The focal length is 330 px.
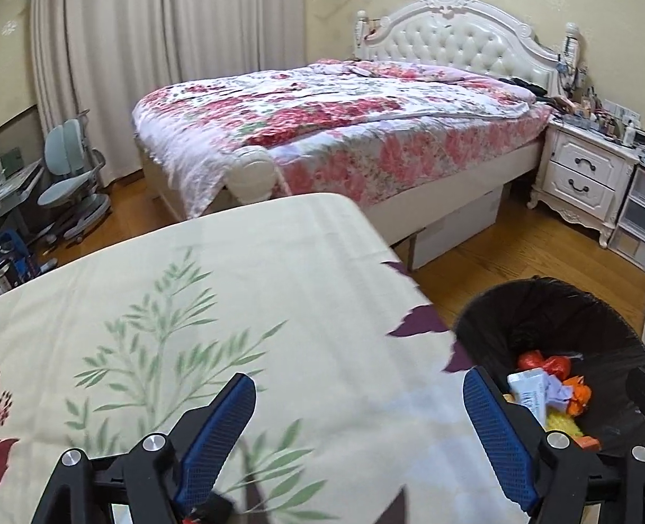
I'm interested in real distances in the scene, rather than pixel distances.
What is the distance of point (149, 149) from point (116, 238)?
963 millimetres

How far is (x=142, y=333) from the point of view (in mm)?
226

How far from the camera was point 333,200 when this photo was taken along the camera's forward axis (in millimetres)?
378

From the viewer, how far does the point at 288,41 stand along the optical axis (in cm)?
267.1

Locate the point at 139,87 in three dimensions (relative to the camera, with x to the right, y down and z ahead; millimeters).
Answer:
(-1541, -1458, 2091)

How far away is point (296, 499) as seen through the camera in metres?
0.131

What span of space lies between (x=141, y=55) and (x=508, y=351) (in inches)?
117.51

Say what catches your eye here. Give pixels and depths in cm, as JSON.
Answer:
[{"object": "cloth-covered table", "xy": [153, 316], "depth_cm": 24.1}]

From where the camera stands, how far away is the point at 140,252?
321 mm

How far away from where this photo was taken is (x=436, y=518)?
11.6cm

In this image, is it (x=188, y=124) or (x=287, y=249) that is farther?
(x=188, y=124)

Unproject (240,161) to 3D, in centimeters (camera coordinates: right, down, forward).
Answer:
(-13.9, -16.9, 51.7)

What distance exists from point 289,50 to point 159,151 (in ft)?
8.349

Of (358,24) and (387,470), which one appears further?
(358,24)

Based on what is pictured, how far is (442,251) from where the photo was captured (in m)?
1.303

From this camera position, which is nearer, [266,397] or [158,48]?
[266,397]

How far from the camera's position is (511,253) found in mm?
1298

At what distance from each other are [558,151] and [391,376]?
1.781 metres
